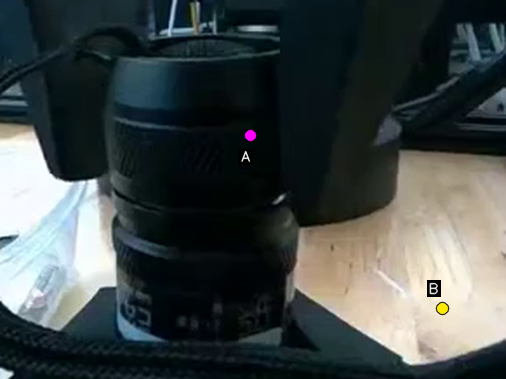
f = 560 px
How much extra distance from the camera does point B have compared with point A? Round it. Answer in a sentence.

Point B is farther by 16 centimetres.

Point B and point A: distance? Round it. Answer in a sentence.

My estimate is 18 centimetres.

